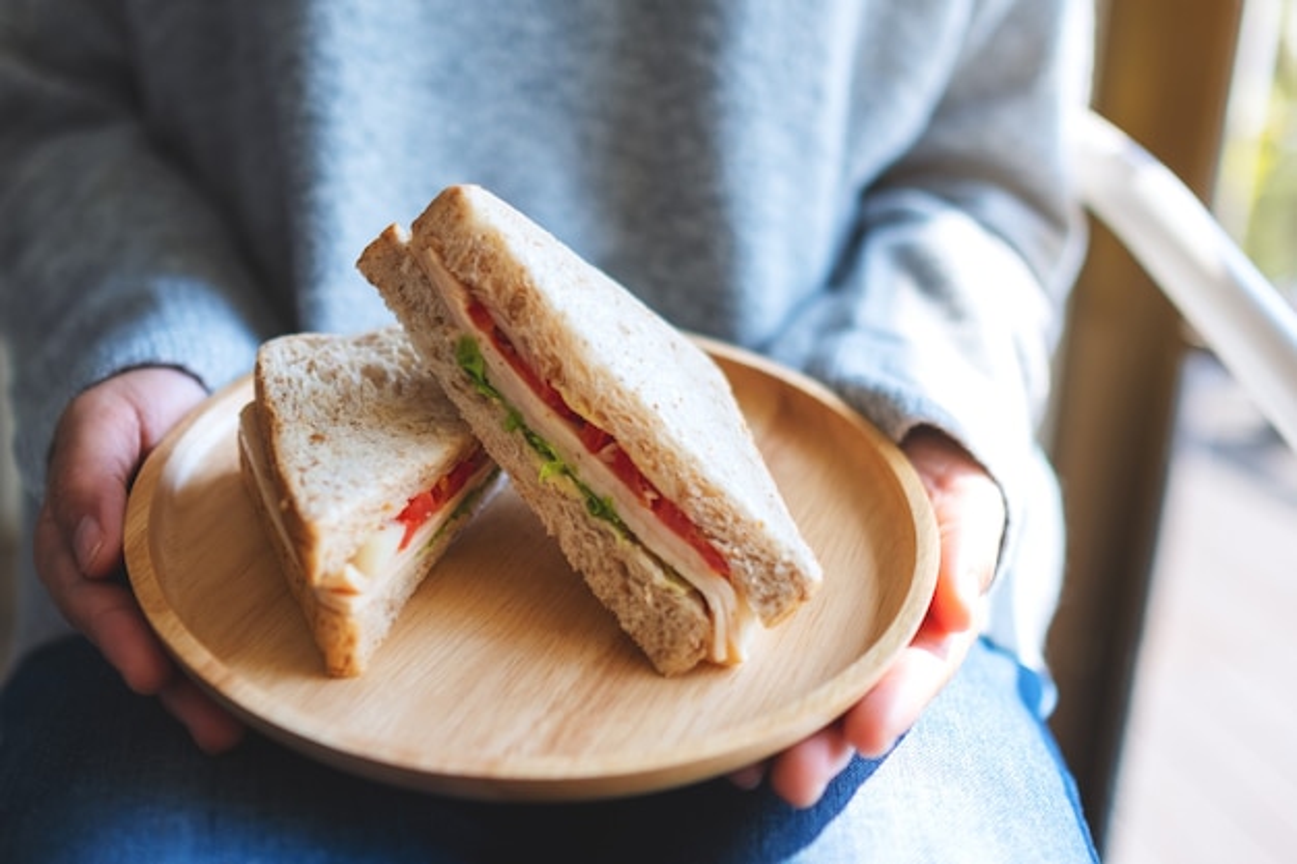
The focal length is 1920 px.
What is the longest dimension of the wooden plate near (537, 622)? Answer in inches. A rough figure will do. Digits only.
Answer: 9
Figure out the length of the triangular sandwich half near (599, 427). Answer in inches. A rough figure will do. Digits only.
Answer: 6
